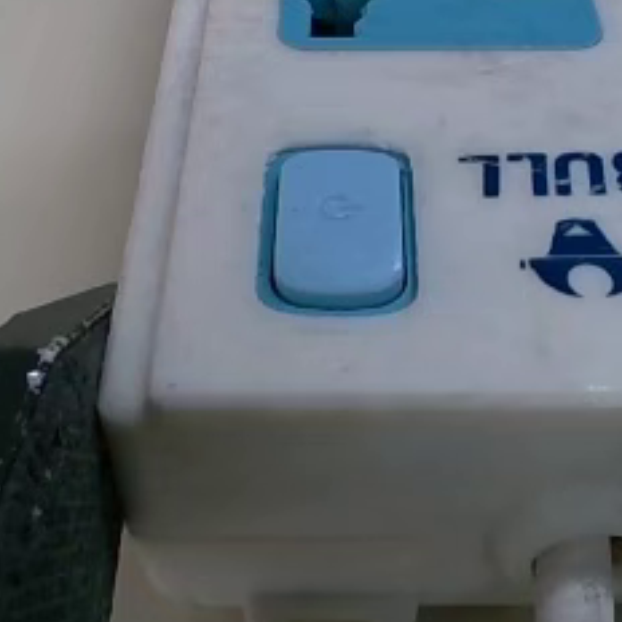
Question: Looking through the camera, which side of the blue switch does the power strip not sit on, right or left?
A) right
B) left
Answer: B

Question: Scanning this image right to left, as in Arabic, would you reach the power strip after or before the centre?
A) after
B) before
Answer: B

